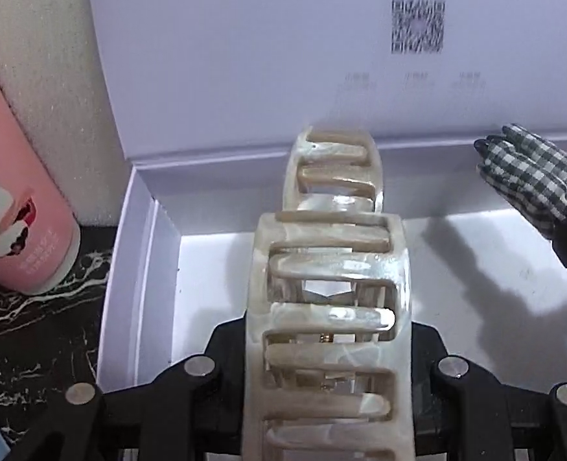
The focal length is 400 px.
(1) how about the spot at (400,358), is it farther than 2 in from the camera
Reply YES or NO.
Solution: YES.
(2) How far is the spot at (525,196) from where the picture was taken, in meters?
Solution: Approx. 0.112 m.
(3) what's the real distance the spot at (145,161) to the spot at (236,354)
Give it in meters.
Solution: Approx. 0.093 m.
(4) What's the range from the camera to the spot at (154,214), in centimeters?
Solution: Approx. 16.3 cm.
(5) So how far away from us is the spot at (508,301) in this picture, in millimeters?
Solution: Approx. 161 mm.
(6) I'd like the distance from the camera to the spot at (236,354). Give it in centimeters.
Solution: Approx. 8.8 cm.
